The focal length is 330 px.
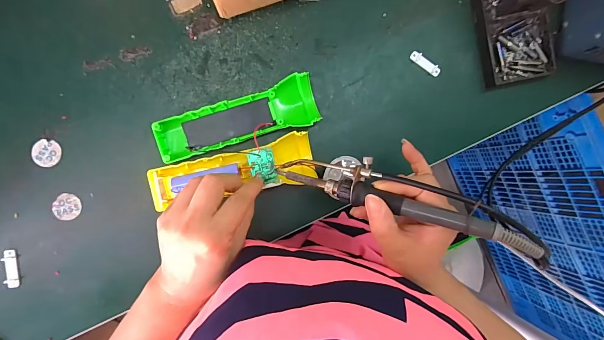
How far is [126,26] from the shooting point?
1.093 feet

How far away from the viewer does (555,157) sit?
69.4cm

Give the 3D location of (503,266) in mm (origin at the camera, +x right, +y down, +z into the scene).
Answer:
(667, 319, 1084)

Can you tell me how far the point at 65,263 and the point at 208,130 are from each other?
0.653 ft

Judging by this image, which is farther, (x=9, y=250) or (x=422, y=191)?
(x=9, y=250)

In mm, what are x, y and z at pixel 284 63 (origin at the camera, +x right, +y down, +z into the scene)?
(-19, -113, 349)

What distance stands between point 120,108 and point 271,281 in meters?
0.242

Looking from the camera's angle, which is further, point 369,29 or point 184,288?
point 369,29

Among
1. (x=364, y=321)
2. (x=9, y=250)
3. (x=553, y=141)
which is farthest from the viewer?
(x=553, y=141)

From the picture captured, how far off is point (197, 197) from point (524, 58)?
37.1 centimetres

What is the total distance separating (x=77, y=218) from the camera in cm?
33.4

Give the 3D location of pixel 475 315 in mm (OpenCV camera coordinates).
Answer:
(159, 134, 302)

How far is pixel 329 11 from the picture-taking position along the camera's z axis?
1.148 ft

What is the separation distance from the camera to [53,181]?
1.083 ft

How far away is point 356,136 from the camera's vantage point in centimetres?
35.9

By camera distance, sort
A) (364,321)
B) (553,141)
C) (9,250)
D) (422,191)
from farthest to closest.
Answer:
1. (553,141)
2. (9,250)
3. (422,191)
4. (364,321)

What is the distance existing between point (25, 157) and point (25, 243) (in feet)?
0.285

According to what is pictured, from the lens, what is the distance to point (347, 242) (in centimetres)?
41.4

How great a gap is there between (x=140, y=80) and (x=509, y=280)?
1.223 metres

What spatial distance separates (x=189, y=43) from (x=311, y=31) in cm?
12.7

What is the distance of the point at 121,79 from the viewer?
1.094 feet

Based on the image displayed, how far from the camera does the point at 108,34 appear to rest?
1.085 ft

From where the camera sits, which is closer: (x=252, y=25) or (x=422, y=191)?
(x=422, y=191)
